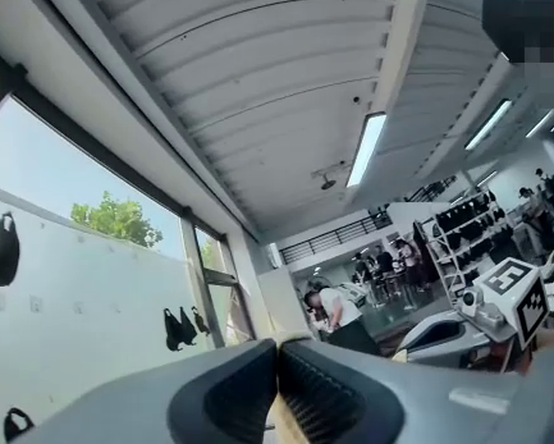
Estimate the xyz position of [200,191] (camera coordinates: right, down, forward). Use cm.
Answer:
(-73.4, -30.6, 179.6)

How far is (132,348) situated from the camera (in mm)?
712

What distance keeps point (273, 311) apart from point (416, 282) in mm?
3439

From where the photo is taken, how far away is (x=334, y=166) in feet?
9.075

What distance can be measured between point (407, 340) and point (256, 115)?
6.058ft

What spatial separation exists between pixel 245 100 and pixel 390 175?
3.291 metres

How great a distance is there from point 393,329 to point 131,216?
4.206m

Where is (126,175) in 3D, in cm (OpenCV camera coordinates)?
(-107.6, -35.7, 118.1)

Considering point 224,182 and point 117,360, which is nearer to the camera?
point 117,360

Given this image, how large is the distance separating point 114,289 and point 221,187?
1494 mm

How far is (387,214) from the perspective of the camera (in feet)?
14.203

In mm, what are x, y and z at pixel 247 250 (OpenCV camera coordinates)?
(-417, 397, 2708)

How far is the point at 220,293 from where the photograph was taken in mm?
2081

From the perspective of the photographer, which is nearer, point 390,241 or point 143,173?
point 143,173

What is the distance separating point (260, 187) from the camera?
2686mm

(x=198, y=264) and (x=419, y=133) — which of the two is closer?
(x=198, y=264)

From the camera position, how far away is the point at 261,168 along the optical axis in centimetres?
231.9

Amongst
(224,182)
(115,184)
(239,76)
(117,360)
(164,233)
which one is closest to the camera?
(117,360)

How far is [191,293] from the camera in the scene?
148.8 cm

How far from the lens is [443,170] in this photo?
3705mm

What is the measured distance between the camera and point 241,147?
192.5cm

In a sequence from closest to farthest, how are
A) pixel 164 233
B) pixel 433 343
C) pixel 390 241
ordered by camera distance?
pixel 433 343
pixel 164 233
pixel 390 241

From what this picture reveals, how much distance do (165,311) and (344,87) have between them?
7.678ft
